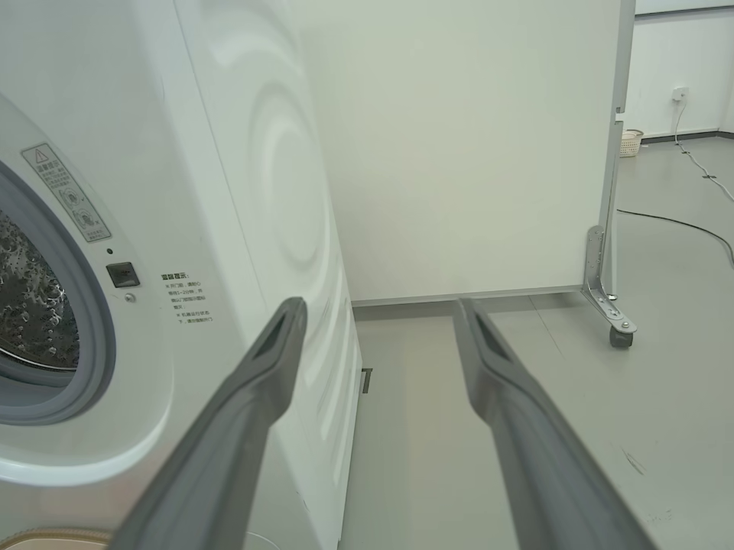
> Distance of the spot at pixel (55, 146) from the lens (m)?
0.256 m.
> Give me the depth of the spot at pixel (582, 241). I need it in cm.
89.7 cm.
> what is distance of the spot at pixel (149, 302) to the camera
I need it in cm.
31.5 cm.
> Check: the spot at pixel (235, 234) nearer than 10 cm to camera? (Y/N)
N.
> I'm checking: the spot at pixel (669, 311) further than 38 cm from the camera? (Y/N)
Y.
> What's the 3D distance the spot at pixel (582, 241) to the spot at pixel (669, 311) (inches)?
11.7 in.
